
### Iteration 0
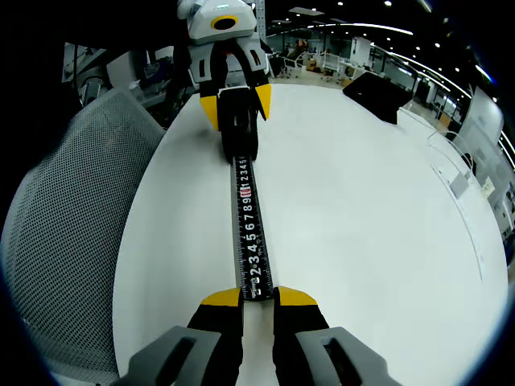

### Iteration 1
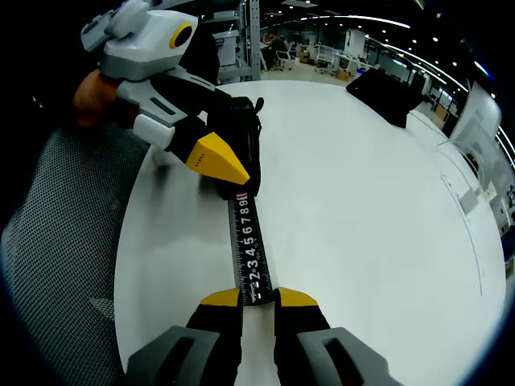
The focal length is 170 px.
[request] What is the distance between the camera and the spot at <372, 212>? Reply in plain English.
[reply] It's about 16.4 cm away.
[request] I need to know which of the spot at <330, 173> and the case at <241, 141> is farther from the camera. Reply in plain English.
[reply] The spot at <330, 173> is the more distant one.
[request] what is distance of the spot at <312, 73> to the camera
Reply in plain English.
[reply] About 288.9 cm.
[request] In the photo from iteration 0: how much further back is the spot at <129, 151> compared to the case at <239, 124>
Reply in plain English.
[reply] Roughly 4.3 cm.
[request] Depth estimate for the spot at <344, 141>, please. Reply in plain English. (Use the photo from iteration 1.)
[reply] It's roughly 23.7 cm from the lens.
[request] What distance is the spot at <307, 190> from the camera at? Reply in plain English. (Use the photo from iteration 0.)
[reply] 18.7 cm, roughly.
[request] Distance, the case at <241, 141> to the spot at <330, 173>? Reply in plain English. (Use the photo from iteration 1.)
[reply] It's about 11.7 cm.
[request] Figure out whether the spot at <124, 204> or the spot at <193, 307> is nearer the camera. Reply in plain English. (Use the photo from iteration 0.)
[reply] The closer one is the spot at <193, 307>.
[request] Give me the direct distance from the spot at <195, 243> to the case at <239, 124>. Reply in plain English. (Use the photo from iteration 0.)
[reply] Roughly 13.7 cm in a straight line.
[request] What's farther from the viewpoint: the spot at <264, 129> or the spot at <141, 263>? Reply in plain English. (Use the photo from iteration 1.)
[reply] That's the spot at <264, 129>.
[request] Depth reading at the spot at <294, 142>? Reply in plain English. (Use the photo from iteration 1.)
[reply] Around 23.3 cm.
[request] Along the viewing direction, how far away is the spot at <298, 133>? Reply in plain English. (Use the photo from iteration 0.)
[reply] The spot at <298, 133> sits about 26.1 cm away.
